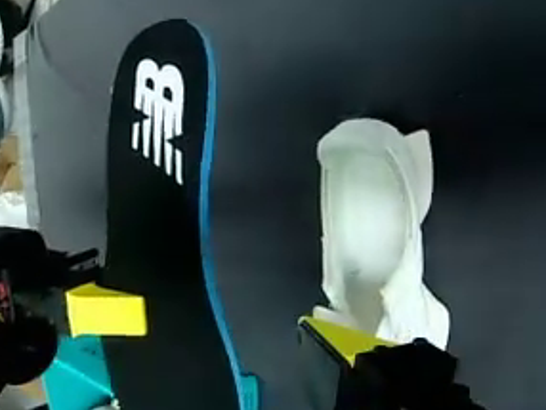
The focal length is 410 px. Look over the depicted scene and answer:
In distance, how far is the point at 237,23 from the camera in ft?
1.463

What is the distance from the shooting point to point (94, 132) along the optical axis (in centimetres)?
62.7

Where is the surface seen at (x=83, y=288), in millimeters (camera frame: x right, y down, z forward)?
(-97, 46, 191)

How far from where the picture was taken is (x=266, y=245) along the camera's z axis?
47.2cm

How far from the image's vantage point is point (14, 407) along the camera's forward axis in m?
2.423

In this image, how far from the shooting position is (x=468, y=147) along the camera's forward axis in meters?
0.336

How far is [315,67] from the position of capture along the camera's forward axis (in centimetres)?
40.4

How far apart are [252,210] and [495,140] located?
28.0 cm

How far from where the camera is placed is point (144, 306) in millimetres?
189

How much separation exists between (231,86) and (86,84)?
0.322 metres

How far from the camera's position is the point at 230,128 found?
475mm

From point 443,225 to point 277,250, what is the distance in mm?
191

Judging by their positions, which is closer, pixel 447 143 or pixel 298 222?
pixel 447 143

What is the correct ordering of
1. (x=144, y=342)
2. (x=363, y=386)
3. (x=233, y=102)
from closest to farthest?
1. (x=363, y=386)
2. (x=144, y=342)
3. (x=233, y=102)

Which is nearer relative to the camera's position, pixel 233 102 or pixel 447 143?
pixel 447 143

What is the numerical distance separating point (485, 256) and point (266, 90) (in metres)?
0.290

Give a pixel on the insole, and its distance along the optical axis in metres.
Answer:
(161, 241), 0.179 metres

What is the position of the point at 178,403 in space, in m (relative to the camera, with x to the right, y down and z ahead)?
(-0.043, 0.105, 0.189)
